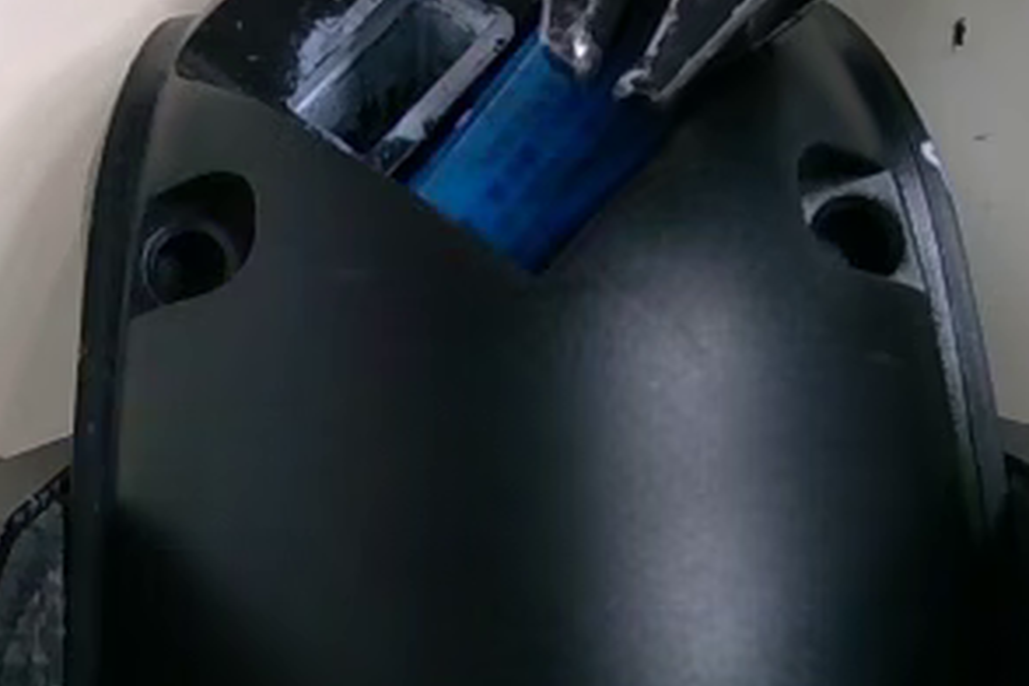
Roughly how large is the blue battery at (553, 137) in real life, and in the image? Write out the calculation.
Physical size: about 1.2 cm
Endpoints: (474, 232), (602, 79)
Apparent size = sqrt((602 - 474)^2 + (232 - 79)^2) = 199 px
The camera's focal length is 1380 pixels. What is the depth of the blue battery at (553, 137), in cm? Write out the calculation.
Depth = focal length * physical size / apparent size = 1380 * 1.2 / 199 = 8.3 cm
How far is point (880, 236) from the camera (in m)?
0.09
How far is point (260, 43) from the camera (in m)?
0.09
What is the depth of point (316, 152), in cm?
8.6
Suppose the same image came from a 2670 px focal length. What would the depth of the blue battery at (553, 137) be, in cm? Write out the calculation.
Depth = focal length * physical size / apparent size = 2670 * 1.2 / 199 = 16.1 cm
